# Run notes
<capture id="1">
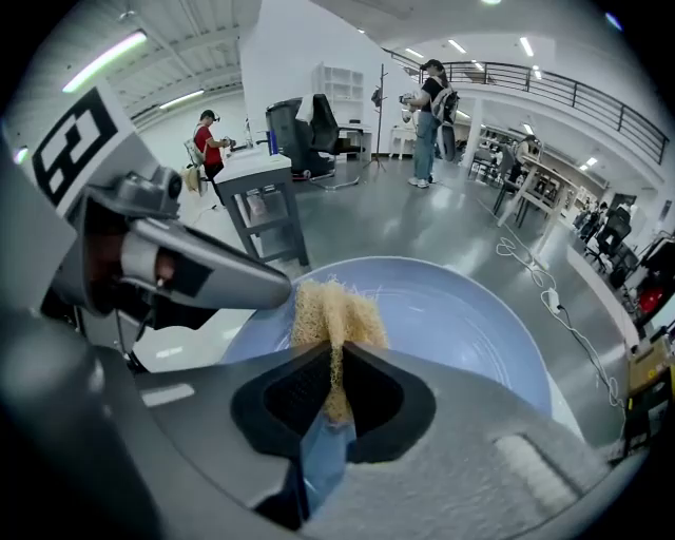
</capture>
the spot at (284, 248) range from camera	1.14 metres
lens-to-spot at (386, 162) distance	2.72 metres
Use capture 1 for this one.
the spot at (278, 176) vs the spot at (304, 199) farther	the spot at (304, 199)
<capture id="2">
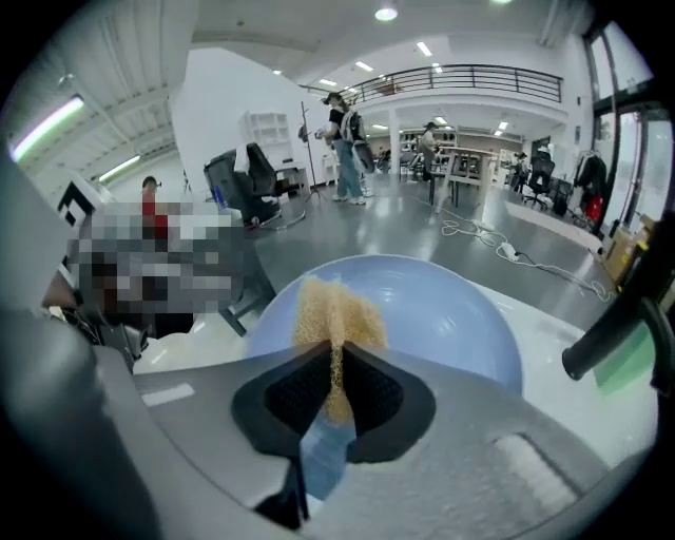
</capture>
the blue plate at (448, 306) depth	0.16 metres
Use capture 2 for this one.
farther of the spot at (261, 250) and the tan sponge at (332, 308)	the spot at (261, 250)
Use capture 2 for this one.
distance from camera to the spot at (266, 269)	1.23 metres
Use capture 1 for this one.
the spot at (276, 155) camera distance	0.83 metres
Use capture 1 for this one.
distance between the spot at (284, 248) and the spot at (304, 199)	0.67 metres
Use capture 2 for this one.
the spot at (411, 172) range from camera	4.21 metres
